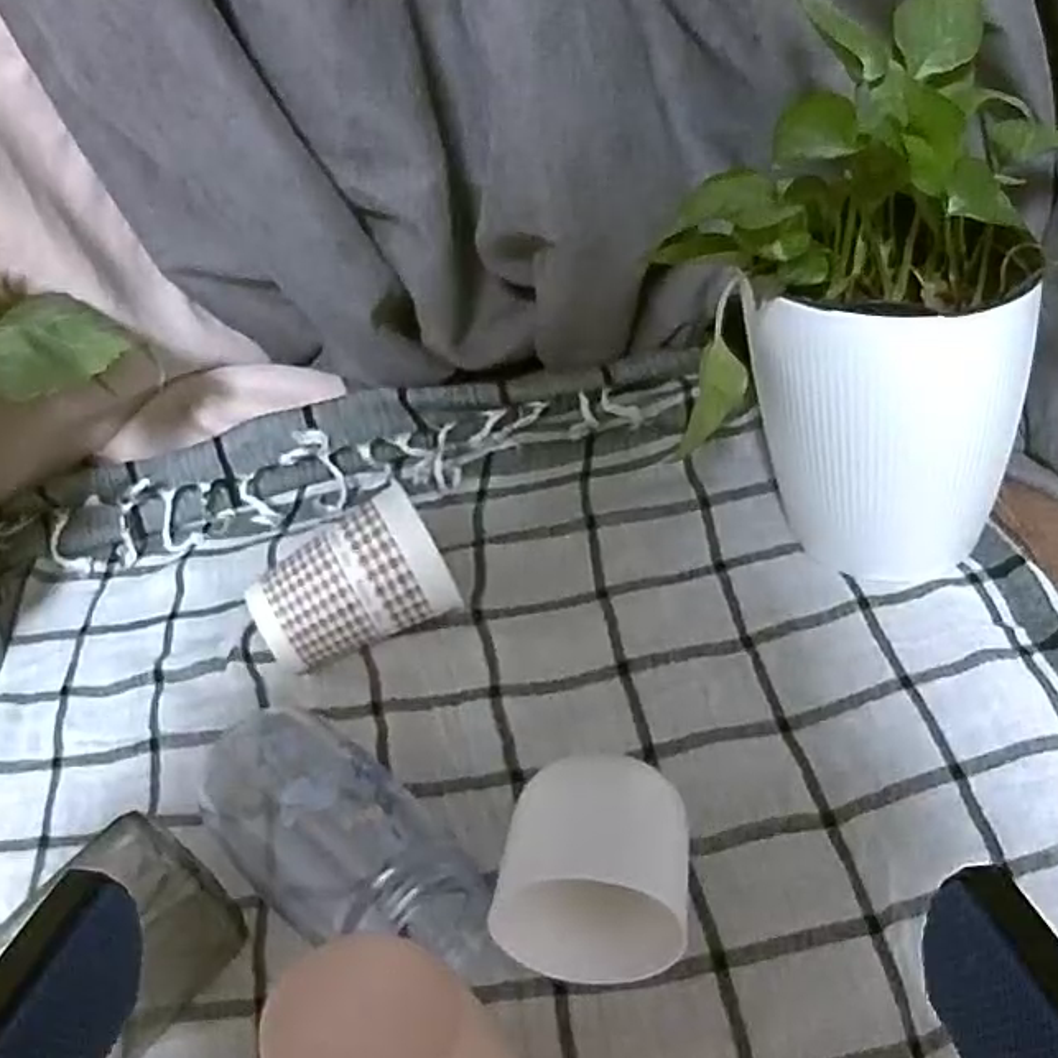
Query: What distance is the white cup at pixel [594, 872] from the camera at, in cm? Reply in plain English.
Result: The white cup at pixel [594, 872] appears at a camera distance of 32 cm.
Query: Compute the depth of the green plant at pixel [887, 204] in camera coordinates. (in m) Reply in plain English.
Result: From the viewpoint of this photo, the green plant at pixel [887, 204] is 0.40 m away.
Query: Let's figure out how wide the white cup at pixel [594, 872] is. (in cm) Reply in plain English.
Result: In reality, the white cup at pixel [594, 872] is 6 cm wide.
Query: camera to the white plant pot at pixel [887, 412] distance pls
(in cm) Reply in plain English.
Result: The white plant pot at pixel [887, 412] appears at a camera distance of 41 cm.
